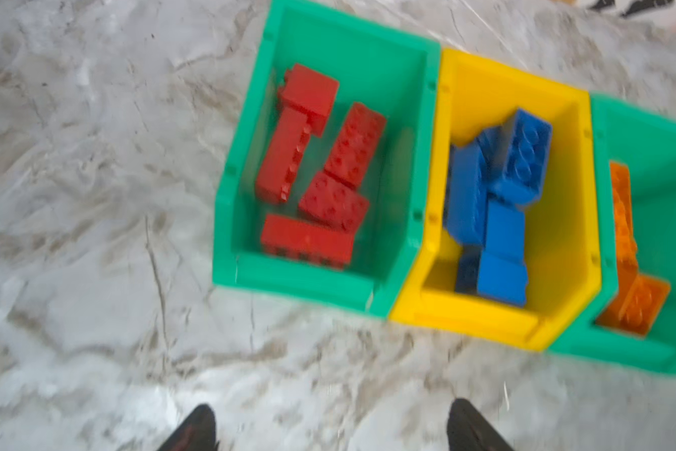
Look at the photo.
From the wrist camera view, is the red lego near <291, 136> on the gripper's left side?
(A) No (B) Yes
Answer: B
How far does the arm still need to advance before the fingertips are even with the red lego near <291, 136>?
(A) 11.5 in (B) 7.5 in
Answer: B
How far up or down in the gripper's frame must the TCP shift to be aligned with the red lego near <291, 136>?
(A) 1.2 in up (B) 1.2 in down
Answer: A
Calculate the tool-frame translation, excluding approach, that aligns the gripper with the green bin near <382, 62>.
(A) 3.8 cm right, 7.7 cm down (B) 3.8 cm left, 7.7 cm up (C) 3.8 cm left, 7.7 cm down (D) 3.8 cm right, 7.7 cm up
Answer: D
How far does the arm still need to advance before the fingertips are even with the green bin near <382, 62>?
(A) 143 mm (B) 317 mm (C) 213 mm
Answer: C
